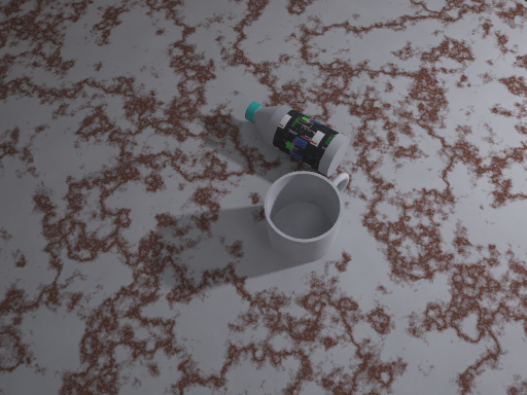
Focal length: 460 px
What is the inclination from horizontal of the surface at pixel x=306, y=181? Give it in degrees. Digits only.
89
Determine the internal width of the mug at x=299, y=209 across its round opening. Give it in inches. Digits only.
3.5
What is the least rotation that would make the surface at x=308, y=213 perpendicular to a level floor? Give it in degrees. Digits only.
90
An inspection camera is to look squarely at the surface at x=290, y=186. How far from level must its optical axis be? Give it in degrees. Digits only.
1
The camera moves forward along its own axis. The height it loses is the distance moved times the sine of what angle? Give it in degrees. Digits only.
63
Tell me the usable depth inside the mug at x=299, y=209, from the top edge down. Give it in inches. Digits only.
3.1
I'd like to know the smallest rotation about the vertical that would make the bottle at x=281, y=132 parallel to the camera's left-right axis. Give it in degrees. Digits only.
35
